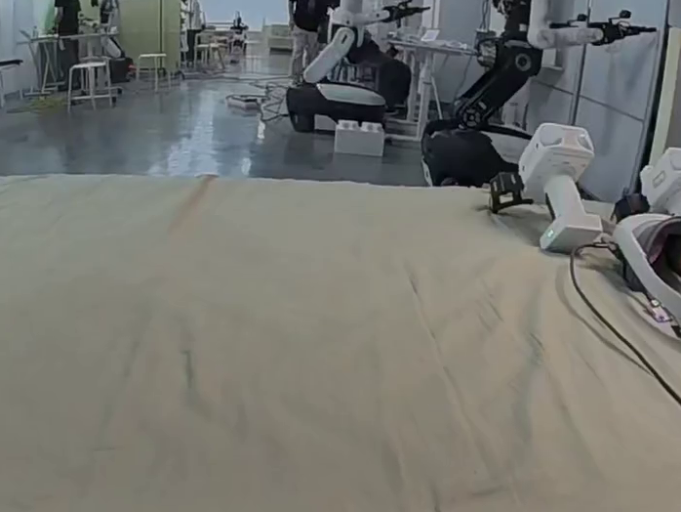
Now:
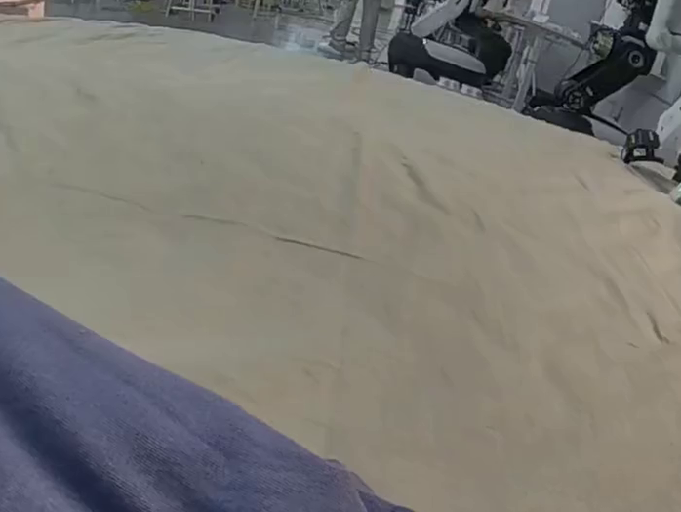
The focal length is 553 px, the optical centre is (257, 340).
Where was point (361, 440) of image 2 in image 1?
out of view
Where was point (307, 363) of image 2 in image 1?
out of view
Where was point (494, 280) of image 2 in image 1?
out of view
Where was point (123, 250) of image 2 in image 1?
out of view
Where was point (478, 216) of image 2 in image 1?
[244, 409]
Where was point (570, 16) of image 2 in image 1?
[458, 26]
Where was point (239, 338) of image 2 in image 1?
out of view
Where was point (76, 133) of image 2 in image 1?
out of view
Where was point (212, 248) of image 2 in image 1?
out of view
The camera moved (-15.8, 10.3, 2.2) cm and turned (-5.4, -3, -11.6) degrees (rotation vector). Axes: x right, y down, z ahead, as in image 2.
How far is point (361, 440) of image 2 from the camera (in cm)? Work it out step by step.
In image 1: out of view, so can't triangulate
Depth by eye ≈ 18.7 cm
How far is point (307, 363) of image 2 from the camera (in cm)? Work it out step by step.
In image 1: out of view, so can't triangulate
Depth by eye ≈ 21.5 cm
